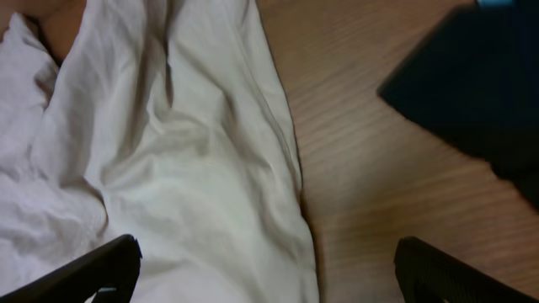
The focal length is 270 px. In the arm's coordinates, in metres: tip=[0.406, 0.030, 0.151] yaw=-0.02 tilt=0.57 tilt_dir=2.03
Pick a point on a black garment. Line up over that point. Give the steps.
Black garment: at (461, 87)
Spot straight below the gripper: (317, 201)
Offset right in the picture ≈ 0.112 m
Offset up in the picture ≈ 0.093 m
Picture right, in the arm's axes = (cos(yaw), sin(yaw)) = (cos(-0.02), sin(-0.02)) = (1.000, -0.020)
Picture up, in the arm's axes = (-sin(yaw), cos(yaw)) = (0.020, 1.000)
Move = offset right × picture right + offset up × picture up = 0.112 × (1.000, -0.020) + 0.093 × (0.020, 1.000) = (0.114, 0.091) m
Goal = tip + move = (0.406, 0.030) + (0.114, 0.091) = (0.520, 0.121) m
Distance to move = √(0.114² + 0.091²) = 0.146 m
Lined up already (within 0.02 m)? 0.146 ≥ 0.02, so no
